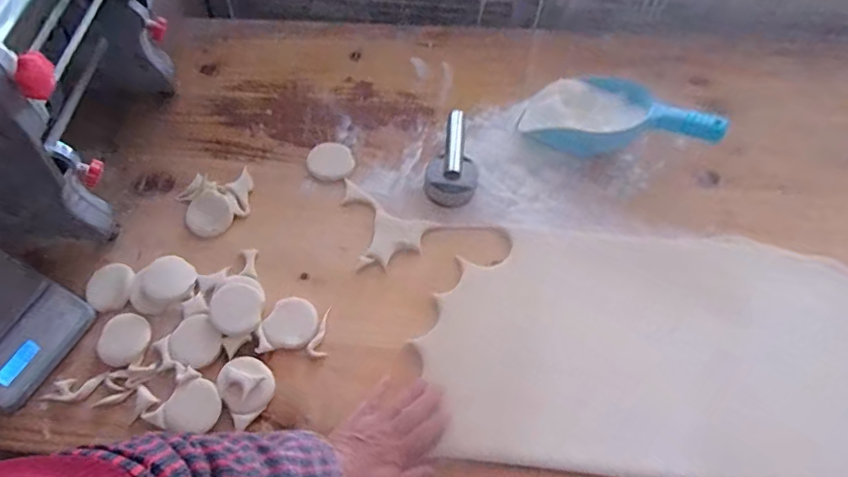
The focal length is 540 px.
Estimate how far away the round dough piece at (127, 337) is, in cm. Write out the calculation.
Edges: (98, 340), (150, 340)
True size ~ 7.0 cm
Size in the image = 150 - 98 = 52 px
Depth = focal length * true size / size in the image = 540 * 7.0 / 52 = 72.7 cm
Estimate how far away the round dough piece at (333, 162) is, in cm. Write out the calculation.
Edges: (305, 162), (355, 162)
True size ~ 7.9 cm
Size in the image = 355 - 305 = 50 px
Depth = focal length * true size / size in the image = 540 * 7.9 / 50 = 85.3 cm
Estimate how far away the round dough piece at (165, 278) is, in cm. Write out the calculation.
Edges: (141, 275), (197, 275)
True size ~ 7.8 cm
Size in the image = 197 - 141 = 56 px
Depth = focal length * true size / size in the image = 540 * 7.8 / 56 = 75.2 cm
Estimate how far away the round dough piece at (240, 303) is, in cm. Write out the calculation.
Edges: (237, 278), (237, 336)
True size ~ 7.8 cm
Size in the image = 336 - 278 = 58 px
Depth = focal length * true size / size in the image = 540 * 7.8 / 58 = 72.6 cm
